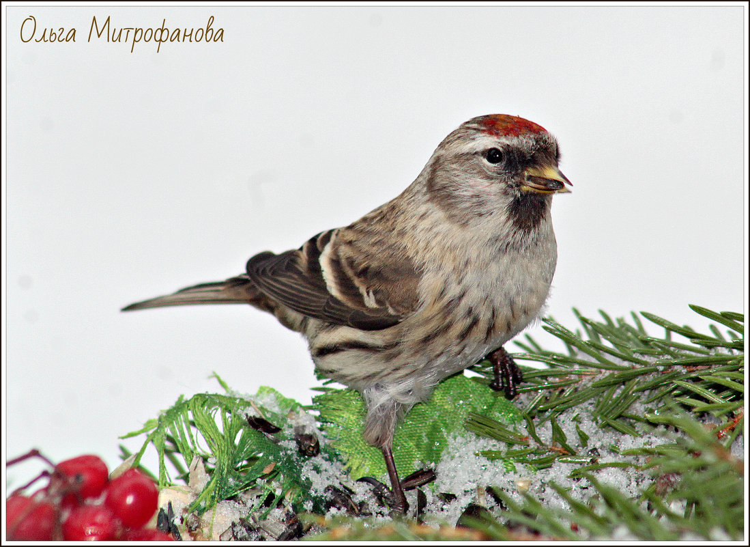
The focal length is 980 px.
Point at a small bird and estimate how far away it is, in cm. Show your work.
Location: (420, 276)
Edges: (309, 348), (564, 177)
Size in pixels = √((564 − 309)² + (348 − 177)²) = 307 px
Actual size ≈ 8.6 cm
Depth = focal length × actual size / size in pixels = 980 × 8.6 / 307 = 27.5 cm
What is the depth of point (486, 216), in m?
0.271
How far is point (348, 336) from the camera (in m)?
0.284
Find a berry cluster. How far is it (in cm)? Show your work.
Location: (83, 504)
Edges: (5, 504), (157, 504)
Size in pixels = 157 − 5 = 152 px
Actual size ≈ 3.1 cm
Depth = focal length × actual size / size in pixels = 980 × 3.1 / 152 = 20.0 cm
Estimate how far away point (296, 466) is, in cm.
24.0
